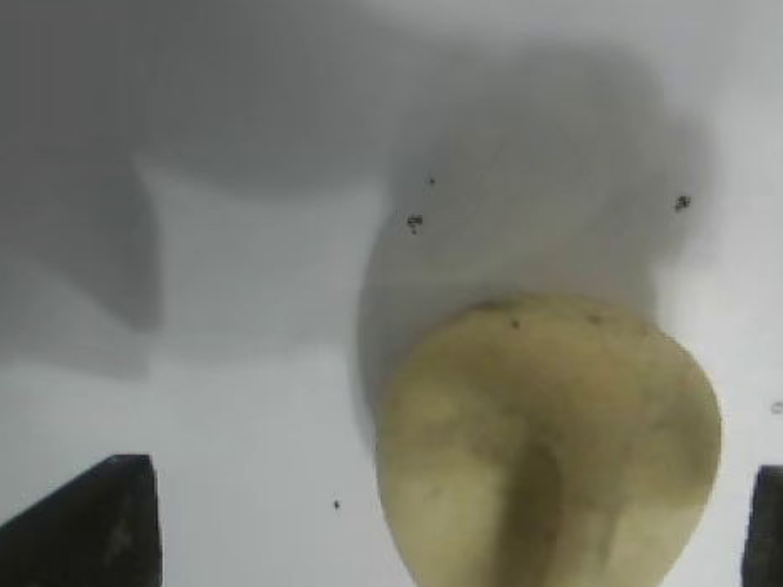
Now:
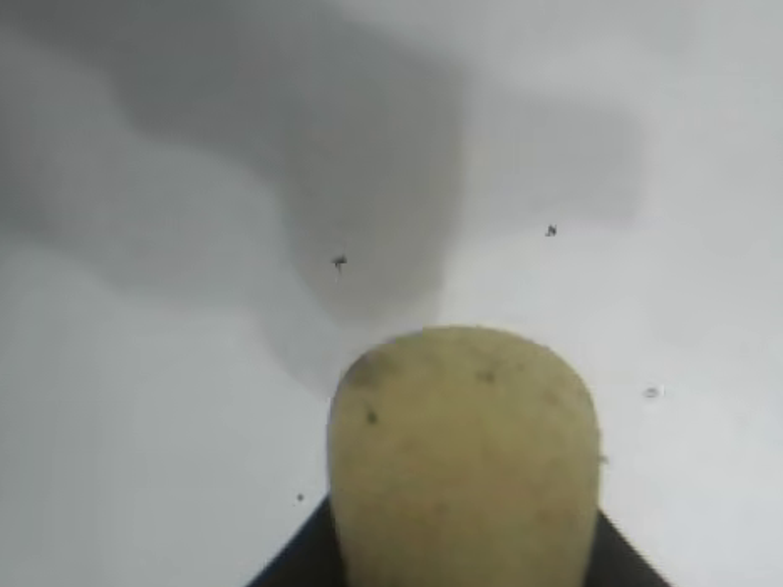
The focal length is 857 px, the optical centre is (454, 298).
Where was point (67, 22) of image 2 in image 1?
out of view
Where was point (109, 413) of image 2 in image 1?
[88, 390]
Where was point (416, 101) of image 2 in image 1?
[529, 11]
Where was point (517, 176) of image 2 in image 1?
[648, 123]
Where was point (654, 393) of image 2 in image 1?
[782, 407]
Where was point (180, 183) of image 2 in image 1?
[202, 96]
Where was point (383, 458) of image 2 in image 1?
moved
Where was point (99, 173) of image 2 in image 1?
[92, 73]
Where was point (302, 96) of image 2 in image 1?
out of view
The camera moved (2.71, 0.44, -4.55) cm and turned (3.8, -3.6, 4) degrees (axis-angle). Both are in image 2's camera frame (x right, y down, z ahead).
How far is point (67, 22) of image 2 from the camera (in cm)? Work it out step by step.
Same point in image 1: out of view, so can't triangulate
Depth by eye: about 19.0 cm
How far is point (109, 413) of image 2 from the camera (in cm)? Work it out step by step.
Same point in image 1: (88, 390)
Lens distortion: small
With the camera's turn undone = (88, 390) rotated by (-3.8, 3.6, -4) degrees = (156, 468)
Disparity in y = 468 - 413 = 55 px
Pixels from centre = 468 - 298 = 170 px
Depth = (focal length * move down - pixels from centre * move ahead) / disparity = (857 * 0.44 - 170 * (-4.55)) / 55 = (377.08 - (-773.5)) / 55 = 1150.58 / 55 = 20.9 cm
